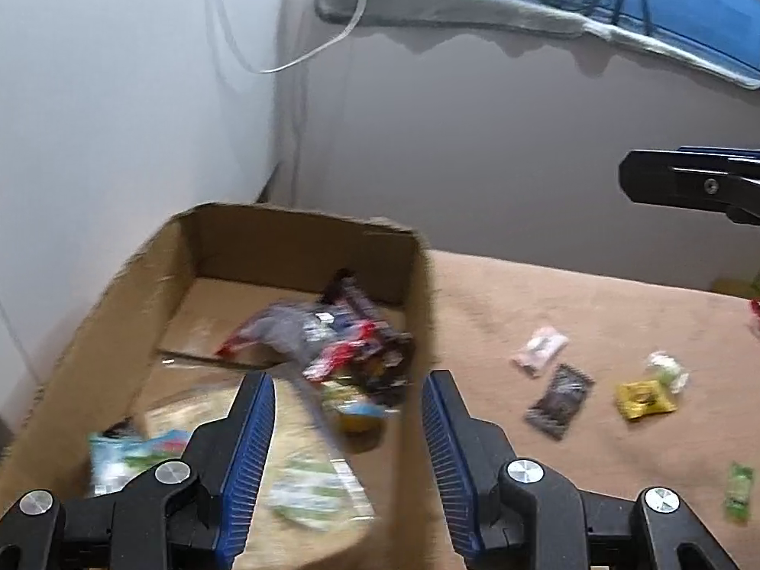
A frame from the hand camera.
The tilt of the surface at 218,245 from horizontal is 82°.
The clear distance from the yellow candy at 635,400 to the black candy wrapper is 2.2 centimetres.
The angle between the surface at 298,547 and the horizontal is 5°.
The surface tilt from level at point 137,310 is 78°.
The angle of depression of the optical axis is 40°.
